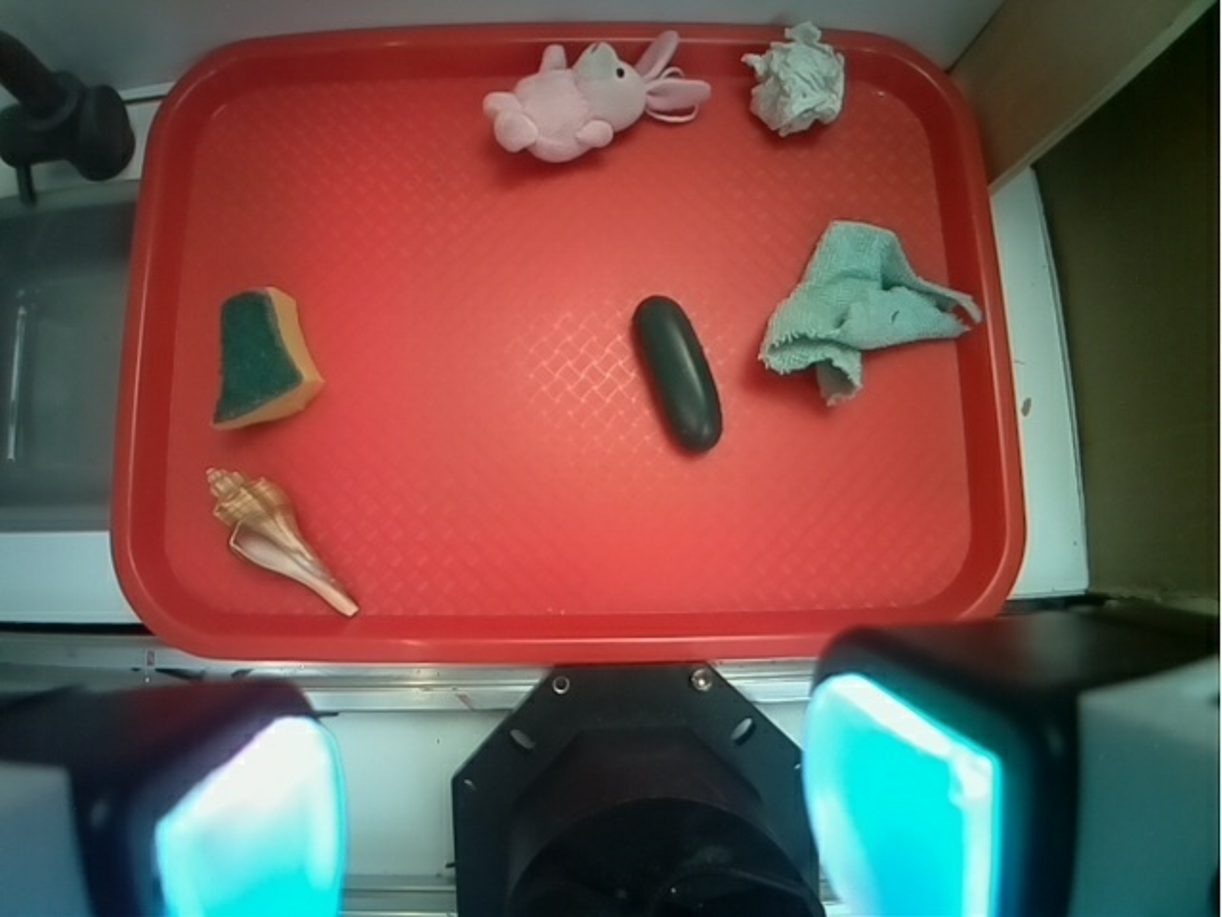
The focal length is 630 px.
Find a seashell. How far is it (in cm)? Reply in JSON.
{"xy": [277, 541], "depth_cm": 29.0}
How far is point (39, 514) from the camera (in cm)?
31.7
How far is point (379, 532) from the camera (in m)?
0.309
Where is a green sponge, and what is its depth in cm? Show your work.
Location: (260, 356)
Edge pixels: (266, 420), (275, 289)
Apparent size = sqrt((275 - 266)^2 + (420 - 289)^2) = 131 px
True size ≈ 6.4 cm
Distance from the camera = focal length * true size / apparent size = 630 * 6.4 / 131 = 30.8 cm
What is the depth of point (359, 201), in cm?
32.1
